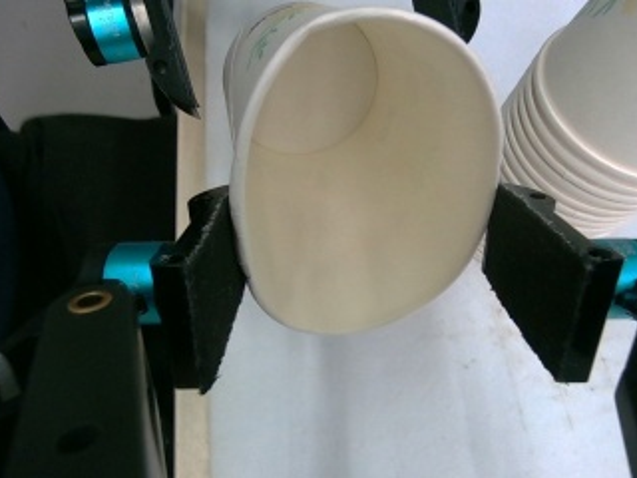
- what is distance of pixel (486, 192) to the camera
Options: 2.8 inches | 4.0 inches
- 4.0 inches
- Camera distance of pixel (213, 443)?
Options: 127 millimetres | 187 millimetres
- 187 millimetres
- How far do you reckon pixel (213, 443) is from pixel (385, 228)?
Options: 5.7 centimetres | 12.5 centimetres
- 12.5 centimetres
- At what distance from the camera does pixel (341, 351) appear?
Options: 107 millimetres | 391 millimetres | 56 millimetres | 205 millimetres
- 205 millimetres
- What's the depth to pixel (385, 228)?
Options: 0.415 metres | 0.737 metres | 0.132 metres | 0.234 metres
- 0.132 metres
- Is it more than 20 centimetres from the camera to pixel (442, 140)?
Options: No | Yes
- No
